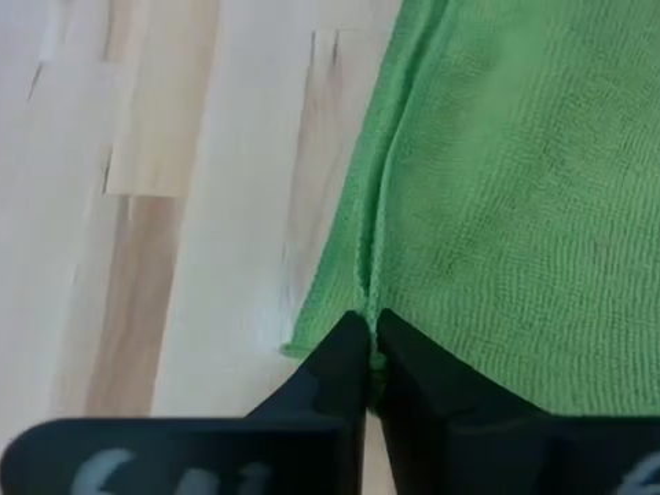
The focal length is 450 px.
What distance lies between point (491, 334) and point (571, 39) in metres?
0.112

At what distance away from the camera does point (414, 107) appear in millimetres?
167

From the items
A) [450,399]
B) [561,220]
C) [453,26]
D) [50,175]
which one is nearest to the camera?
[450,399]

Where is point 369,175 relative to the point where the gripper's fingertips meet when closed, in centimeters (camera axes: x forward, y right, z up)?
(5.3, 0.6, 4.7)

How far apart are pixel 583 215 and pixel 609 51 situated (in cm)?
6.3

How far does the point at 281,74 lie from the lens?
189mm

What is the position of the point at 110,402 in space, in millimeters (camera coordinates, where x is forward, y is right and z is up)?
(170, -85, -60)

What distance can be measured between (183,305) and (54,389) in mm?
62

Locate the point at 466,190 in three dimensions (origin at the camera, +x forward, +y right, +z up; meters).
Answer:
(0.155, 0.047, 0.020)

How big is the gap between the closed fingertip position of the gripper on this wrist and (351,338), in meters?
0.024

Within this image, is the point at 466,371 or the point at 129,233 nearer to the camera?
the point at 466,371

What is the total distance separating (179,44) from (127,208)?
78 millimetres

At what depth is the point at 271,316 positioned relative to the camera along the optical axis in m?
0.168

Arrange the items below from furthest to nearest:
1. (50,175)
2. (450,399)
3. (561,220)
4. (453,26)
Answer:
(50,175) → (453,26) → (561,220) → (450,399)

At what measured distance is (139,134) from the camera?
0.193m

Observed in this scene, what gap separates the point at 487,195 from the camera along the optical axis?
0.154m

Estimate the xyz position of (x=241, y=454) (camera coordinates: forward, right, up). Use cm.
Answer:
(3.5, -0.7, -1.7)

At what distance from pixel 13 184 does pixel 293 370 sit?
0.152 metres

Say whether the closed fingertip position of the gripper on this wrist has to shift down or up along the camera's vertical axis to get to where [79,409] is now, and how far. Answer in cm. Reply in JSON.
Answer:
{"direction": "down", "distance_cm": 4.3}

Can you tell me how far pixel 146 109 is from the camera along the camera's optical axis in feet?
0.639

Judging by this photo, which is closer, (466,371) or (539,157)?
(466,371)

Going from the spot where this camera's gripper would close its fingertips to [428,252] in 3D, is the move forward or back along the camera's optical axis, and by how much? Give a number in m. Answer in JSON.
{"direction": "forward", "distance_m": 0.044}

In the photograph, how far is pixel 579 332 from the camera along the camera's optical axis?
0.142m

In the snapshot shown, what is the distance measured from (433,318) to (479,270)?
2.2cm

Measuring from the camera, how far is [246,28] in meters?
0.196

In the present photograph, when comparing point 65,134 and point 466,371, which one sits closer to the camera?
point 466,371

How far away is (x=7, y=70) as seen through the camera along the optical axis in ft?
0.689
